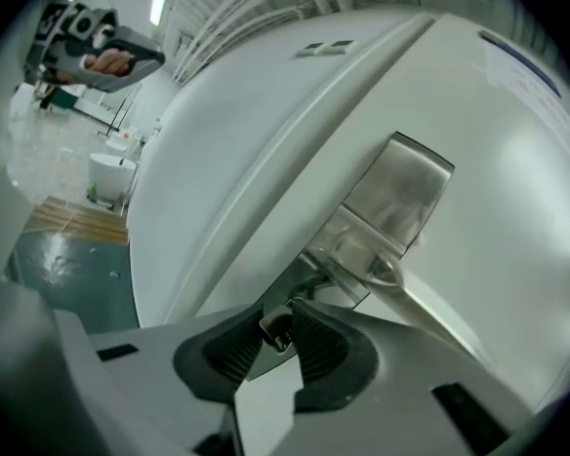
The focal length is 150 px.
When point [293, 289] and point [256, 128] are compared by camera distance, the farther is point [256, 128].
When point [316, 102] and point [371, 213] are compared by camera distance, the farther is point [316, 102].
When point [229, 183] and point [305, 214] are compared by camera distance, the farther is point [229, 183].
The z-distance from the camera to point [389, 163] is 11.9 centimeters.
